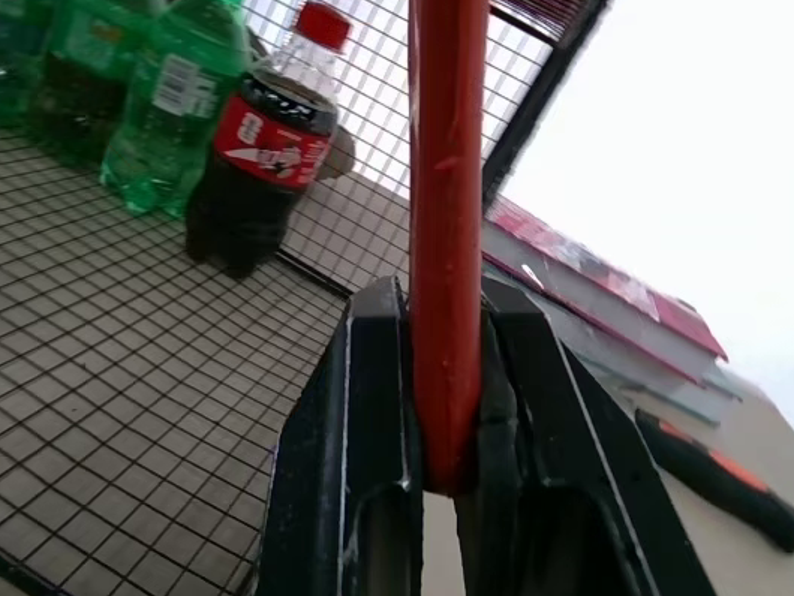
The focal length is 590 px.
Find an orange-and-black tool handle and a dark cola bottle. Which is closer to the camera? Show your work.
Orange-and-black tool handle: at (725, 482), depth ≈ 38.9 cm
Dark cola bottle: at (261, 157), depth ≈ 30.5 cm
Depths: 30.5 < 38.9
Closer to the camera: dark cola bottle
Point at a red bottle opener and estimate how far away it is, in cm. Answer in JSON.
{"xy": [448, 151], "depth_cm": 5.9}
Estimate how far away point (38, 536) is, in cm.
16.4
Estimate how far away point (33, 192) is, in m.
0.328
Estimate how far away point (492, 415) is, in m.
0.063
